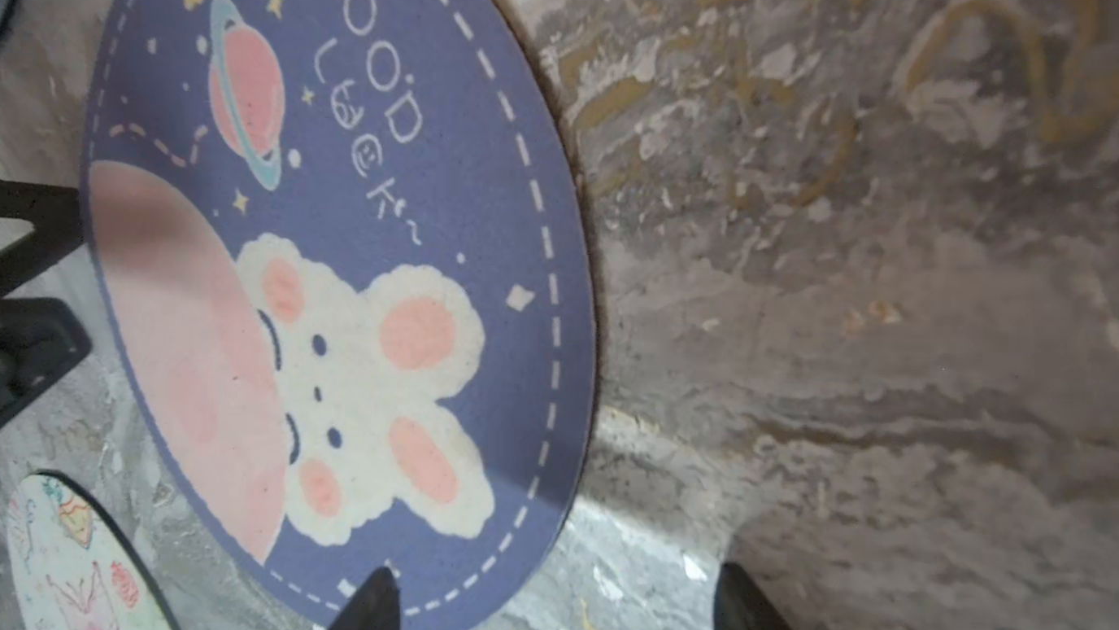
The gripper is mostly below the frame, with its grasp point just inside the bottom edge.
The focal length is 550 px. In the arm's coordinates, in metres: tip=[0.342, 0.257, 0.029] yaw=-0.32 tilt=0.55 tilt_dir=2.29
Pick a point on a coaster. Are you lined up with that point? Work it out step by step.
Coaster: pixel (328, 194)
Where the gripper would land: (607, 543)
Offset right in the image ~ -0.067 m
Offset up in the image ~ 0.063 m
Image right, in the arm's axes = (cos(yaw), sin(yaw)) = (cos(-0.32), sin(-0.32)) = (0.949, -0.315)
Image up, in the arm's axes = (-sin(yaw), cos(yaw)) = (0.315, 0.949)
Move = offset right * image right + offset up * image up = -0.067 * (0.949, -0.315) + 0.063 * (0.315, 0.949) = (-0.044, 0.081) m
Goal = tip + move = (0.342, 0.257) + (-0.044, 0.081) = (0.298, 0.338) m
Length of the move = sqrt((-0.044)**2 + 0.081**2) = 0.092 m
Lined up (within 0.02 m)? 0.092 >= 0.02, so no
